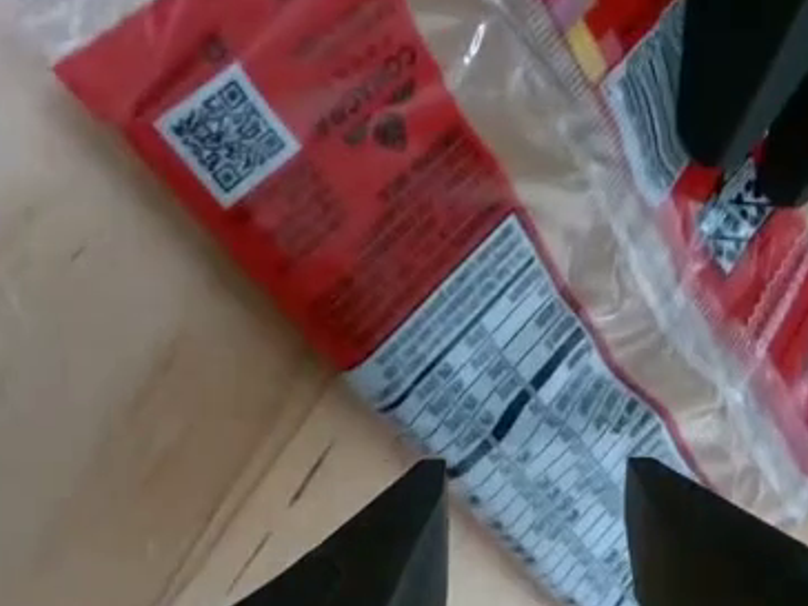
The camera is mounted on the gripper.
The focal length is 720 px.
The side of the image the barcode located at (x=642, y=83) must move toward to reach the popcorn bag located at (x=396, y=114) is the left.
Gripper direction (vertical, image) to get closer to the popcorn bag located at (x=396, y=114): up.
